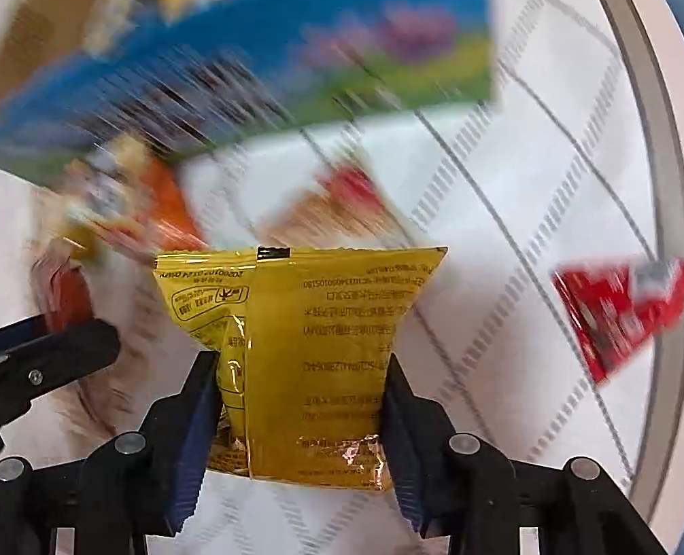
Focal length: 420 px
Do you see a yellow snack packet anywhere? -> yes
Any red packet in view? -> yes
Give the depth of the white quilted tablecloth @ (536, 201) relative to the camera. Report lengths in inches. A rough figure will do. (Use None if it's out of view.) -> approx. 7 in
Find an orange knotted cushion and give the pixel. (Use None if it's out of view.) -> None
